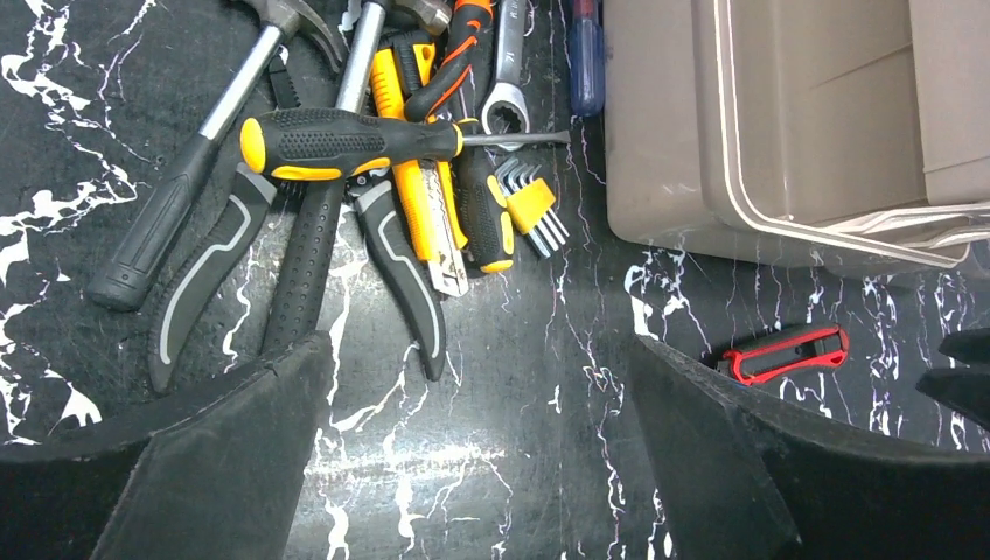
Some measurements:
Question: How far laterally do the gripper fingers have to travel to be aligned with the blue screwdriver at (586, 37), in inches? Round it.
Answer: Right 3in.

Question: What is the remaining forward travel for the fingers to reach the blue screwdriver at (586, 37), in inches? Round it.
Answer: 10in.

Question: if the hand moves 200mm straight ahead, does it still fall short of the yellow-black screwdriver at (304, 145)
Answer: No.

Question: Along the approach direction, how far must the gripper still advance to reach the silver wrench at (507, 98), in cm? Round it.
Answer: 19cm.

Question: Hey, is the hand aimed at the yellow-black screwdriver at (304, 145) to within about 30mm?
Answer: No.

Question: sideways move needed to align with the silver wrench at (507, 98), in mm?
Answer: Right 15mm.

